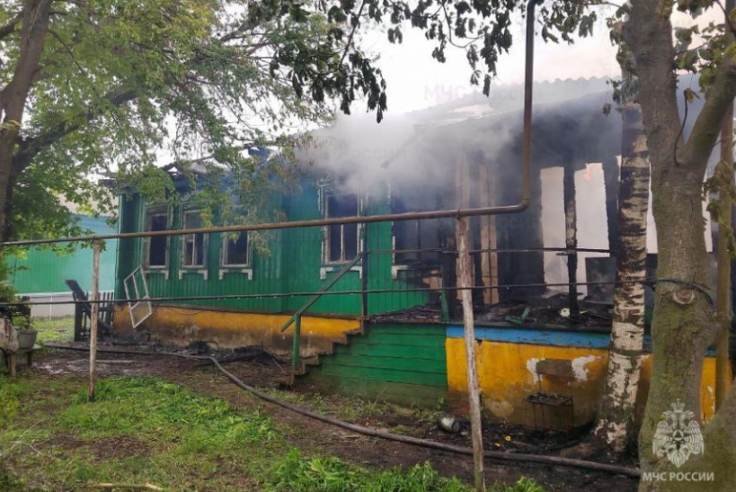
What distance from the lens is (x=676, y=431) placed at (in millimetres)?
2311

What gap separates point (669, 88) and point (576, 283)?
1340 mm

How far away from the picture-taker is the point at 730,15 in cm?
227

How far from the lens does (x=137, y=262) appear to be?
49.1 feet

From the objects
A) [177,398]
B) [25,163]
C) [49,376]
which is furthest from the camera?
[25,163]

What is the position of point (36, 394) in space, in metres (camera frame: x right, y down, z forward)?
(-5.27, 2.36, 7.45)

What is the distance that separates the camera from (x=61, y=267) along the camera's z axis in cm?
2118

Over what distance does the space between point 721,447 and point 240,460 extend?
4.24 metres

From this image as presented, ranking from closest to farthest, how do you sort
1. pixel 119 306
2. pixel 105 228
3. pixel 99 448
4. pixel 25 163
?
pixel 99 448
pixel 25 163
pixel 119 306
pixel 105 228

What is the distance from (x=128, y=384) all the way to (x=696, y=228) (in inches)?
334

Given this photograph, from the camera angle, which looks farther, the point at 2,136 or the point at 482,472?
the point at 2,136

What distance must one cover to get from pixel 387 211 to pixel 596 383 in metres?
5.45

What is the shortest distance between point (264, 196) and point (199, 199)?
4.85 ft

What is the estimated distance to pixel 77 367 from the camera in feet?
32.8

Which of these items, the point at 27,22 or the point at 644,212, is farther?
the point at 27,22

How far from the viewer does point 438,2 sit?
189 inches

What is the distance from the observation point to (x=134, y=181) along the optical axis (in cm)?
1107

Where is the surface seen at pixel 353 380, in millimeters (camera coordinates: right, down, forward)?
(-241, 2261, 7818)

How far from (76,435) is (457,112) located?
8176 millimetres

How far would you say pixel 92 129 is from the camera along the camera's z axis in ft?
36.1

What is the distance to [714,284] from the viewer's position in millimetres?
6180

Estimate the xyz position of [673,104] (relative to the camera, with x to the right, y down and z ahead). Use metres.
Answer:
(1.74, -0.80, 2.65)
